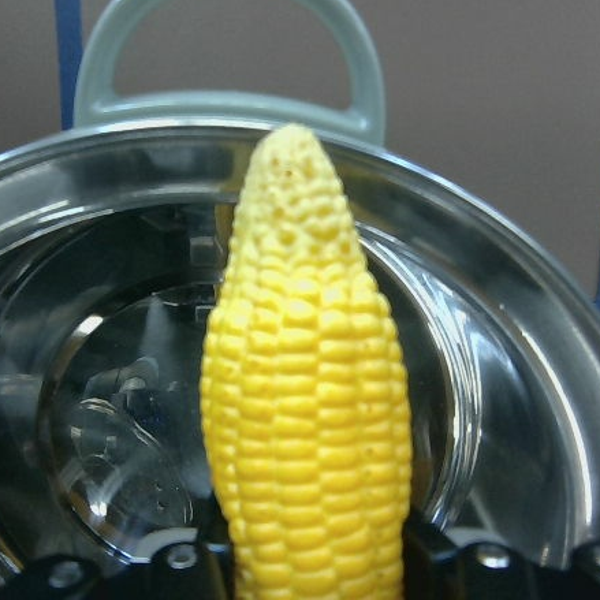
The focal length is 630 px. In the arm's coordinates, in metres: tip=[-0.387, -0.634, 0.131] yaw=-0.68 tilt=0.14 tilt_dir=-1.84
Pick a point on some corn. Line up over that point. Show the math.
Corn: pixel (305, 409)
Spot straight below the gripper: (261, 336)
Offset right in the picture ≈ -0.004 m
Offset up in the picture ≈ 0.043 m (measured parallel to the ground, though from here the point appears below the landing spot)
Picture right, in the arm's axes = (cos(yaw), sin(yaw)) = (cos(-0.68), sin(-0.68)) = (0.778, -0.629)
Picture up, in the arm's axes = (-sin(yaw), cos(yaw)) = (0.629, 0.778)
Move = offset right × picture right + offset up × picture up = -0.004 × (0.778, -0.629) + 0.043 × (0.629, 0.778) = (0.024, 0.036) m
Goal = tip + move = (-0.387, -0.634) + (0.024, 0.036) = (-0.363, -0.598) m
Distance to move = √(0.024² + 0.036²) = 0.043 m
Already lined up (within 0.02 m)? 0.043 ≥ 0.02, so no
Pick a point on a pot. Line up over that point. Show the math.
Pot: pixel (7, 332)
Spot straight below the gripper: (261, 336)
Offset right in the picture ≈ -0.096 m
Offset up in the picture ≈ 0.020 m
Picture right, in the arm's axes = (cos(yaw), sin(yaw)) = (cos(-0.68), sin(-0.68)) = (0.778, -0.629)
Picture up, in the arm's axes = (-sin(yaw), cos(yaw)) = (0.629, 0.778)
Move = offset right × picture right + offset up × picture up = -0.096 × (0.778, -0.629) + 0.020 × (0.629, 0.778) = (-0.062, 0.076) m
Goal = tip + move = (-0.387, -0.634) + (-0.062, 0.076) = (-0.449, -0.558) m
Distance to move = √((-0.062)² + 0.076²) = 0.098 m
Already lined up (within 0.02 m)? 0.098 ≥ 0.02, so no
